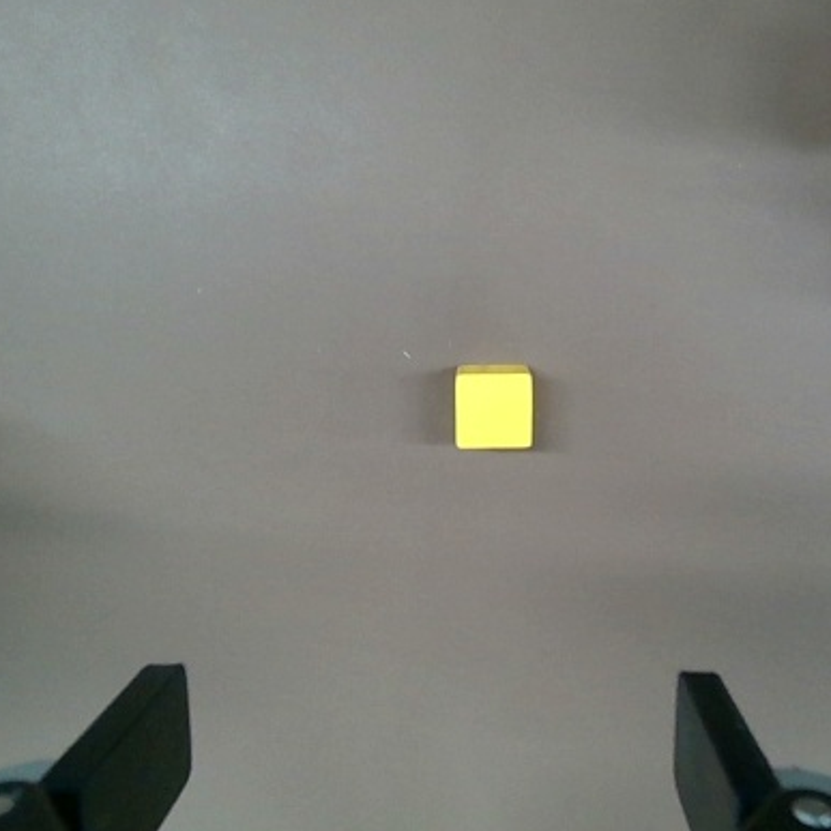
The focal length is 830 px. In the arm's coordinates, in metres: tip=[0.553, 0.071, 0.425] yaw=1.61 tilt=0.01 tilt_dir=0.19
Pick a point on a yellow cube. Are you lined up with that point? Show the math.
Yellow cube: at (492, 391)
Where the gripper would land: (472, 409)
Gap right in the picture: about 0.013 m
Gap up in the picture: about 0.011 m
Picture right, in the arm's axes = (cos(yaw), sin(yaw)) = (cos(1.61), sin(1.61)) = (-0.039, 0.999)
Picture up, in the arm's axes = (-sin(yaw), cos(yaw)) = (-0.999, -0.039)
Move = gap right * picture right + gap up * picture up = 0.013 * (-0.039, 0.999) + 0.011 * (-0.999, -0.039) = (-0.011, 0.013) m
New position = tip + move = (0.553, 0.071) + (-0.011, 0.013) = (0.542, 0.084) m
Length of the move = sqrt((-0.011)^2 + 0.013^2) = 0.017 m
Lined up (within 0.02 m)? 0.017 < 0.02, so yes
